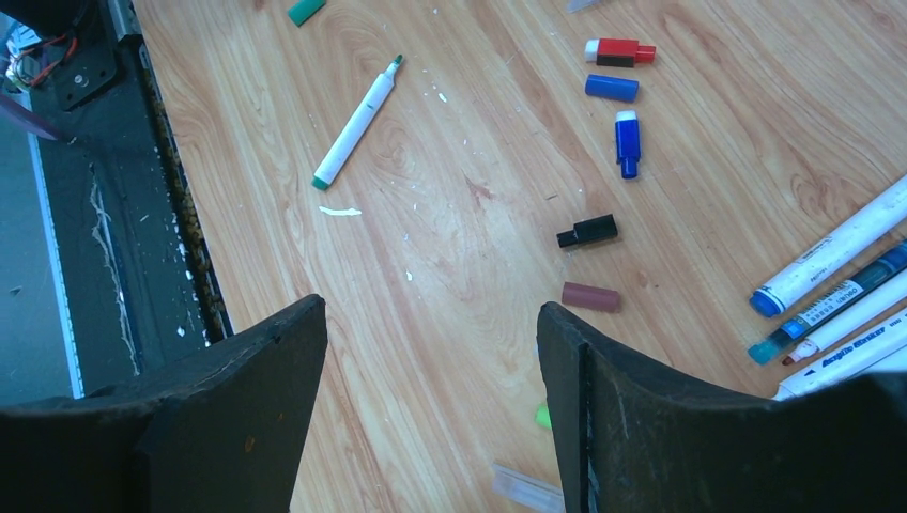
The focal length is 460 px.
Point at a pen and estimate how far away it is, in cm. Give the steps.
Position in the image: (348, 139)
Opposite edges: (316, 188), (401, 57)
Apparent size = √((401 - 316)² + (188 - 57)²) = 156 px
Physical size ≈ 11.2 cm
Distance = focal length × physical size / apparent size = 460 × 11.2 / 156 = 33.0 cm
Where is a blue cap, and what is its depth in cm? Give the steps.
Position in the image: (612, 88)
Opposite edges: (586, 84), (636, 92)
Apparent size = √((636 - 586)² + (92 - 84)²) = 51 px
Physical size ≈ 3.0 cm
Distance = focal length × physical size / apparent size = 460 × 3.0 / 51 = 27.1 cm
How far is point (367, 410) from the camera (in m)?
0.29
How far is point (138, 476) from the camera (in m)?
0.06
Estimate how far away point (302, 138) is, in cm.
34.4
